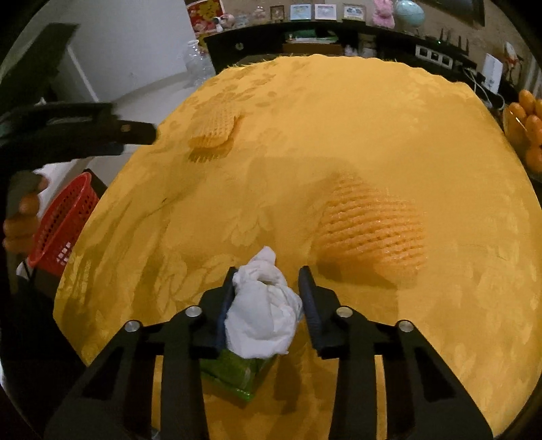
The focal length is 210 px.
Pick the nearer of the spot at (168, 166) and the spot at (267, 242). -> the spot at (267, 242)
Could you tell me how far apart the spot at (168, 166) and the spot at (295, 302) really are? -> 7.7 inches
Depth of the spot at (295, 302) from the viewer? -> 3.8 inches
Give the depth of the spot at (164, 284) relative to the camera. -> 5.4 inches
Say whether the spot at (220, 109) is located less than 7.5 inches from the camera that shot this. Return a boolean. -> false
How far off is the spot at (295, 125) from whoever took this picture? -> 8.2 inches
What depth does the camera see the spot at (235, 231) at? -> 5.9 inches
